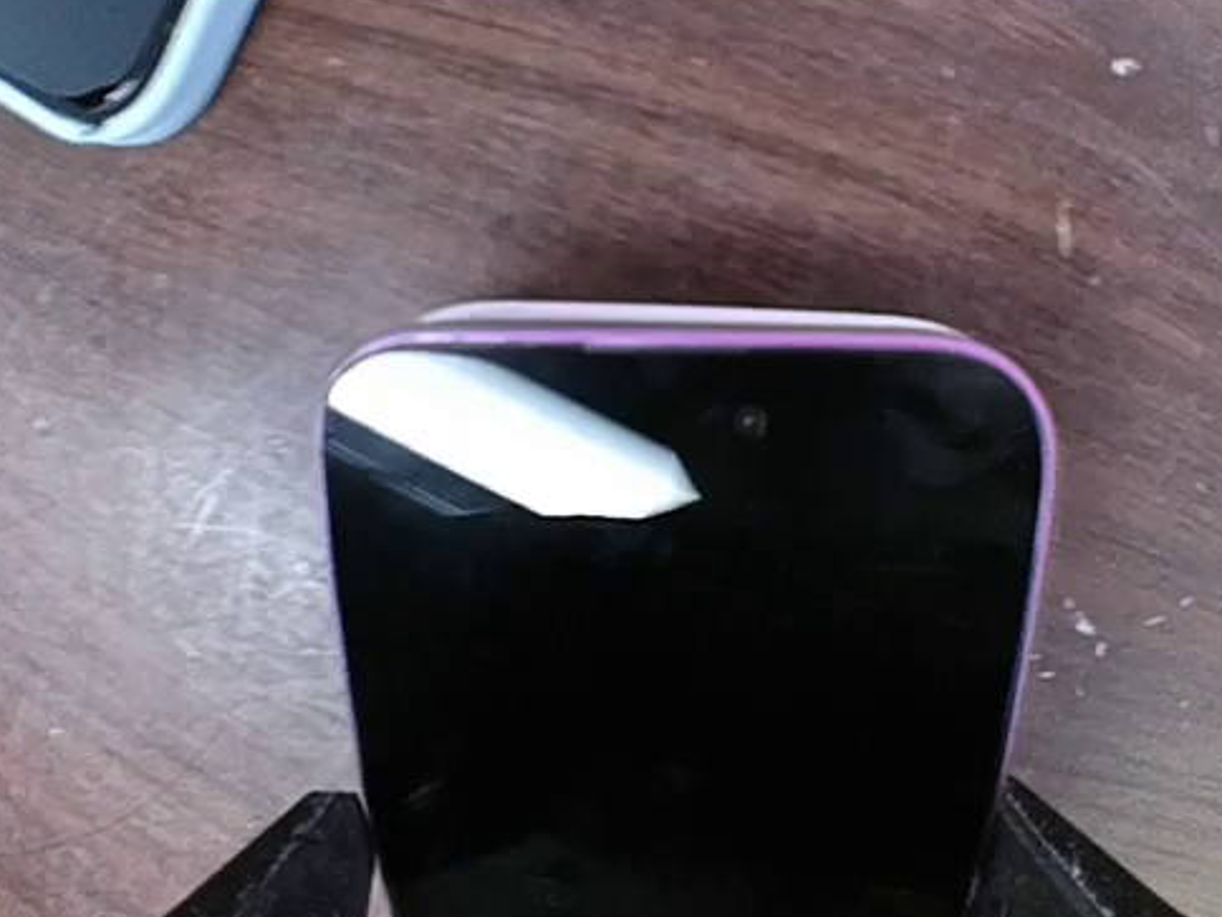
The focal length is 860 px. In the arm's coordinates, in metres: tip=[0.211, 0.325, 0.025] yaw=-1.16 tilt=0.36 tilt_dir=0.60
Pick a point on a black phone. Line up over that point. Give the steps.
Black phone: pixel (682, 668)
Going straight down, the gripper lands at: (657, 841)
Error right in the image: about 0.004 m
Error up in the image: about 0.026 m
Image right, in the arm's axes = (cos(yaw), sin(yaw)) = (cos(-1.16), sin(-1.16)) = (0.399, -0.917)
Image up, in the arm's axes = (-sin(yaw), cos(yaw)) = (0.917, 0.399)
Move = error right * image right + error up * image up = 0.004 * (0.399, -0.917) + 0.026 * (0.917, 0.399) = (0.025, 0.007) m
Goal = tip + move = (0.211, 0.325) + (0.025, 0.007) = (0.236, 0.332) m
Distance to move = sqrt(0.025^2 + 0.007^2) = 0.026 m
Lined up before the move (within 0.02 m)? 0.026 >= 0.02, so no
